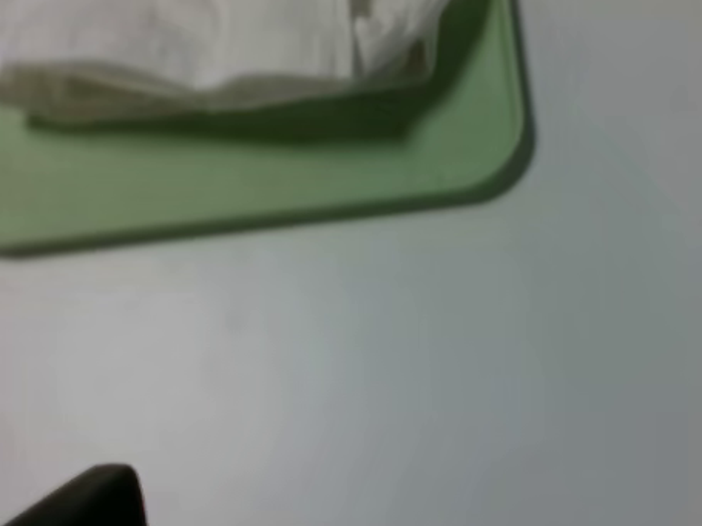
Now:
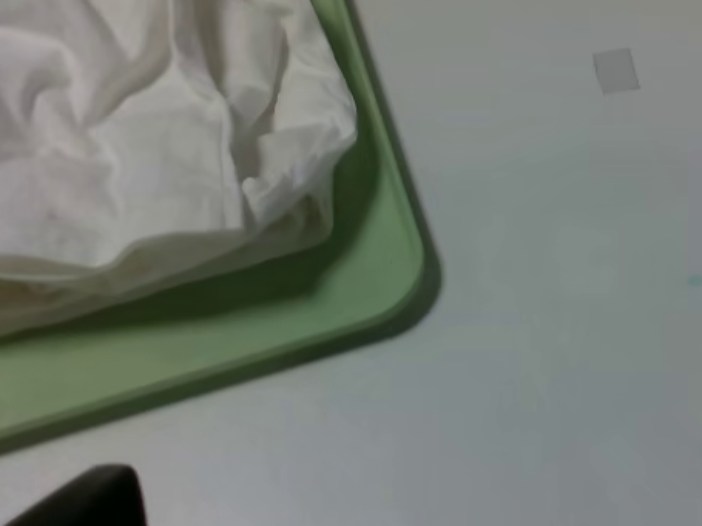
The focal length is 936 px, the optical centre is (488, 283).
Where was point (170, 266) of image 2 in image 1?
[271, 96]
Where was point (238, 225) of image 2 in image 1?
[347, 73]
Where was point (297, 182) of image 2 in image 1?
[409, 28]
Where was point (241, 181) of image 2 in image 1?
[354, 18]
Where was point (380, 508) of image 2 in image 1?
[447, 373]
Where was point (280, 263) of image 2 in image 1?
[374, 96]
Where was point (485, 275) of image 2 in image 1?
[581, 154]
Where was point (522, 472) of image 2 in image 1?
[584, 366]
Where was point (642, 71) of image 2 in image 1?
out of view
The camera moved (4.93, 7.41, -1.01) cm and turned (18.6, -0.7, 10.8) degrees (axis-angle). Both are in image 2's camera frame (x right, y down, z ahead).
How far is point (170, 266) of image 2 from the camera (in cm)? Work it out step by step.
Match in image 1: (271, 96)
Lens distortion: small
Corrected for the turn = (271, 96) rotated by (-18.6, 0.7, -10.8) degrees = (282, 444)
Disparity in y = 444 − 266 = 178 px
Pixels from centre = 444 − 283 = 161 px
Depth = (focal length × move down − pixels from centre × move ahead) ÷ disparity = (936 × 7.41 − 161 × (-1.01)) ÷ 178 = (6935.76 − (-162.61)) ÷ 178 = 7098.37 ÷ 178 = 39.9 cm
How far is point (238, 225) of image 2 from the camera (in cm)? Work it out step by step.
Match in image 1: (347, 73)
Lens distortion: small
Corrected for the turn = (347, 73) rotated by (-18.6, 0.7, -10.8) degrees = (353, 408)
Disparity in y = 408 − 225 = 183 px
Pixels from centre = 408 − 283 = 125 px
Depth = (focal length × move down − pixels from centre × move ahead) ÷ disparity = (936 × 7.41 − 125 × (-1.01)) ÷ 183 = (6935.76 − (-126.25)) ÷ 183 = 7062.01 ÷ 183 = 38.6 cm
